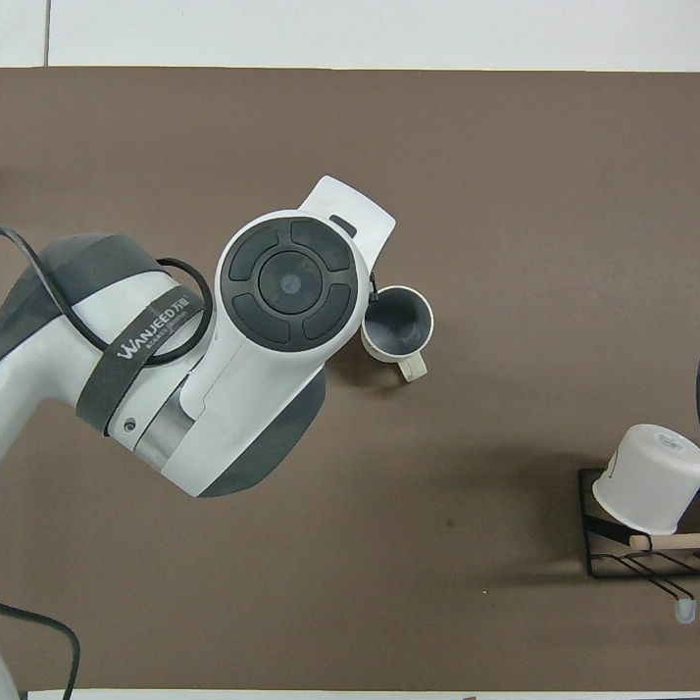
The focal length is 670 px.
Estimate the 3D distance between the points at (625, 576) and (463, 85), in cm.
65.9
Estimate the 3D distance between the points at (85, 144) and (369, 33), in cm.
40.8
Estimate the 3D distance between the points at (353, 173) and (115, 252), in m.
0.56
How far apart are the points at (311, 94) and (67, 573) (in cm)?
68.5
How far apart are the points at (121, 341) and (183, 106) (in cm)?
62.9
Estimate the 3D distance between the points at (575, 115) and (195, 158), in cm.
50.6
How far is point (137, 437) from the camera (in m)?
0.38
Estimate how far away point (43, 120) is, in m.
0.89
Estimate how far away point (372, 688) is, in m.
0.81
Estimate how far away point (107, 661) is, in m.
0.82
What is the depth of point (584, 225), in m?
0.88
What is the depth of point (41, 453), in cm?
84.0
